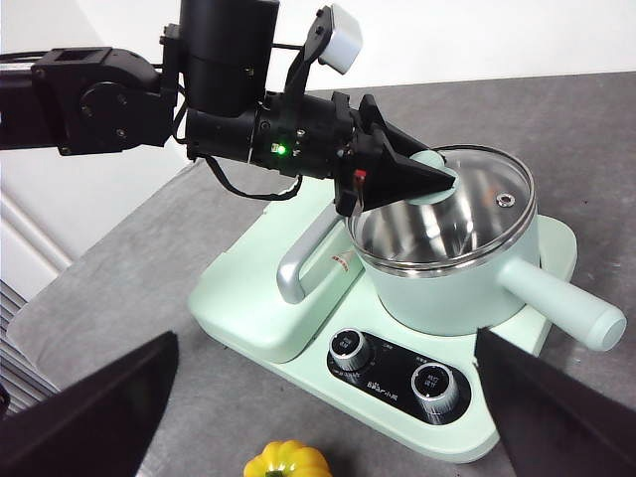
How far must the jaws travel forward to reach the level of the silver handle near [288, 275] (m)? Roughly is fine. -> 0.28 m
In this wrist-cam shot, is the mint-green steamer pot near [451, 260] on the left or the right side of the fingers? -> Right
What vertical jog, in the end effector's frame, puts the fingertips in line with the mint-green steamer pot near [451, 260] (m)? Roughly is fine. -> Down: 0.06 m
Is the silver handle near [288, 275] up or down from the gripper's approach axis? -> Down
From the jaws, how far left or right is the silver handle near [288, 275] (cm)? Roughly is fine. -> Left: 4 cm
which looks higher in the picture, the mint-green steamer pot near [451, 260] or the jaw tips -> The mint-green steamer pot near [451, 260]
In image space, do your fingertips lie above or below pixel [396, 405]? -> Above
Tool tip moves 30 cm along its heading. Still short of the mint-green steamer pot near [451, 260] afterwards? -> No
